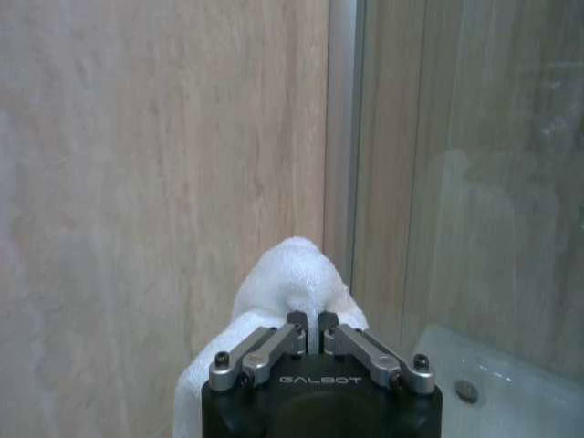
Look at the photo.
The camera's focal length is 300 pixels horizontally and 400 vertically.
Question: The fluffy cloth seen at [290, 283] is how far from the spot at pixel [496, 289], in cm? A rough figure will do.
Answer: 32

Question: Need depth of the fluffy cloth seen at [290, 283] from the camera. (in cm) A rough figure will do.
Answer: 19

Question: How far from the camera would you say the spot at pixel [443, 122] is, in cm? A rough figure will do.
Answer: 38

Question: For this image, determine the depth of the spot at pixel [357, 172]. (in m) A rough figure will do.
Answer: 0.45

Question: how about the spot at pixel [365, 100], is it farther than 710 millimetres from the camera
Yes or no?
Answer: no

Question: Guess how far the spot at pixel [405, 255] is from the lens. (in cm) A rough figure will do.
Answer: 43

